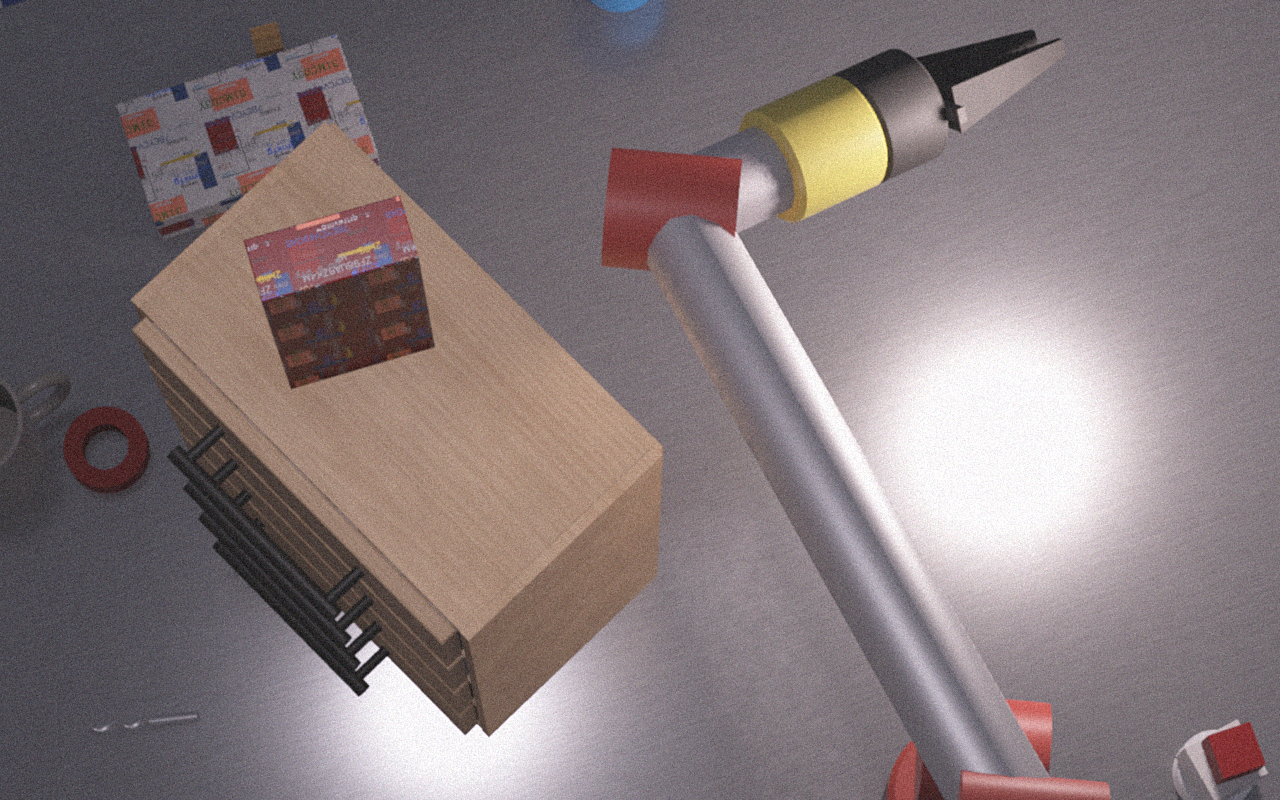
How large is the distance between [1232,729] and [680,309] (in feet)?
1.713

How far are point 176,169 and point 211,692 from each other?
0.363 metres

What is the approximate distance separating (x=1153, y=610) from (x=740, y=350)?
0.538 metres

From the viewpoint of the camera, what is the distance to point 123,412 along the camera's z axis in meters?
2.573

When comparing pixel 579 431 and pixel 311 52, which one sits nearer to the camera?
pixel 579 431

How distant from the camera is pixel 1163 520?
2.577m

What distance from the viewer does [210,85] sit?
2.609 metres

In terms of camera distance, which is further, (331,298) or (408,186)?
(408,186)

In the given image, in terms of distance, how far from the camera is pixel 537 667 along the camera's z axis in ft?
8.095

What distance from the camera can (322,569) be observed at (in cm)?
243.6

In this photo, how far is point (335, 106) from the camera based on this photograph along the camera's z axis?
2.606m

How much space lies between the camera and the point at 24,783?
252.8cm

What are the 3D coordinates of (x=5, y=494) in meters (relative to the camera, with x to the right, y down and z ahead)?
(-0.431, 0.064, 2.542)

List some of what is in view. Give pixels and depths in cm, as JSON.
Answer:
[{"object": "box", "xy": [237, 129], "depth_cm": 260.2}]

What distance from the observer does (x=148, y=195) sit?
2.589 m

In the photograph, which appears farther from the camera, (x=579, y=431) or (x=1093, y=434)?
(x=1093, y=434)

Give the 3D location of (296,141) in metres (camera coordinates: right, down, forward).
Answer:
(-0.239, -0.180, 2.600)

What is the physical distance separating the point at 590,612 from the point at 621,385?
20.3 centimetres
